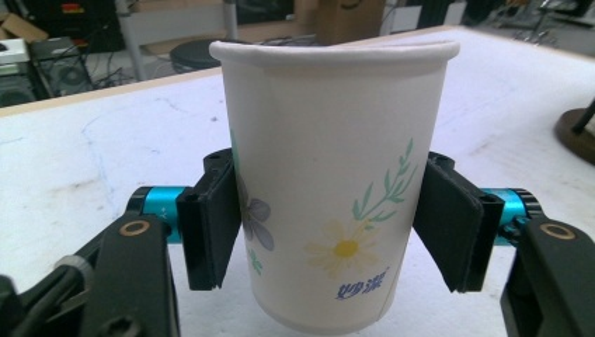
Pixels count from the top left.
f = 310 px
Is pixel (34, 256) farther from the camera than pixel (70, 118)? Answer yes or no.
No.
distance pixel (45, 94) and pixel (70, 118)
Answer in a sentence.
That's roughly 120.1 cm.
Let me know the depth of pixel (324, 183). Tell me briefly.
6.5 cm or so.
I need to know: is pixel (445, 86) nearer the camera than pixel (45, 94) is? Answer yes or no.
Yes.
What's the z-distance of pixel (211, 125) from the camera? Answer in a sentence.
Its depth is about 25.3 cm.
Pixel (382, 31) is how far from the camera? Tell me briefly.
Roughly 214.5 cm.
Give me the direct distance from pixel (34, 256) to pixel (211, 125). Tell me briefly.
Best guess: 14.3 cm.
